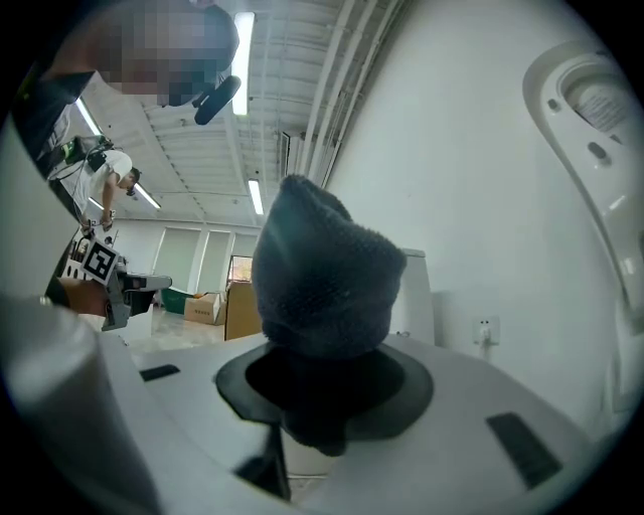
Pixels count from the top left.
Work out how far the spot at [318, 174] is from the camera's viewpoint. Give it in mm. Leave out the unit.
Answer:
2342
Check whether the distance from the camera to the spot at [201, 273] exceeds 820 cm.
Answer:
No
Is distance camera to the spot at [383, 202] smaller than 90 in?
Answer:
Yes
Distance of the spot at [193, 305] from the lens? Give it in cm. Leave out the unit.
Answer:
231.3
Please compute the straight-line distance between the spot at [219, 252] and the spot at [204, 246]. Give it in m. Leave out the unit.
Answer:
0.523
